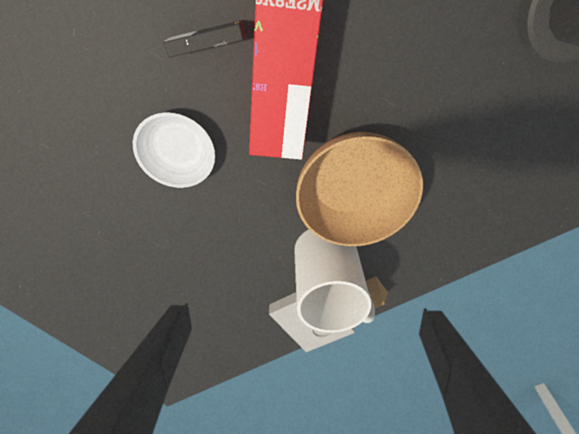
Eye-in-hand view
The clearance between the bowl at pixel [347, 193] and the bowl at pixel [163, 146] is 8.8 centimeters.
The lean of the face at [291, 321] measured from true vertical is 90°.
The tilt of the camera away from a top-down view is 34°.
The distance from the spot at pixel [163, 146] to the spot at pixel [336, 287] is 26.0 centimeters.
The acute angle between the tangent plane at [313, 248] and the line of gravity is 0°.
